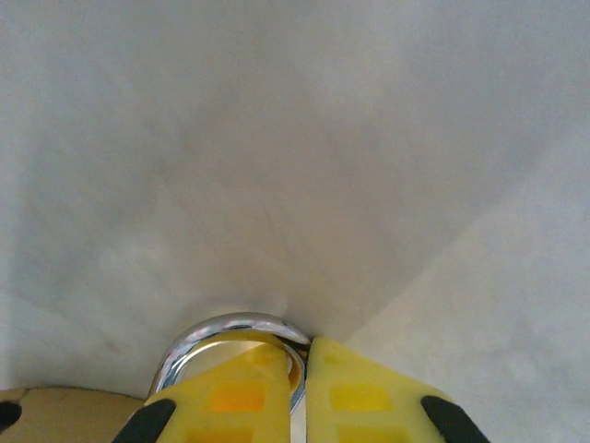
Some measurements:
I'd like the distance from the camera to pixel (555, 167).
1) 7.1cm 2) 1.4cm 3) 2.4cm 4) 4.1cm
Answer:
1
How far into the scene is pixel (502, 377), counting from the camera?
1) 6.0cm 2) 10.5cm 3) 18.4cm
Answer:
2
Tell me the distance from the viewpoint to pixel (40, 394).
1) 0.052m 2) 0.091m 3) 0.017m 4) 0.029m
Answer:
2
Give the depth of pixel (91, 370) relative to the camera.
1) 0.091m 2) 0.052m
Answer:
1
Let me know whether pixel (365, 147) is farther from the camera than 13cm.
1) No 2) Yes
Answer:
1
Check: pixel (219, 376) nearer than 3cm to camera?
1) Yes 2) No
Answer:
2
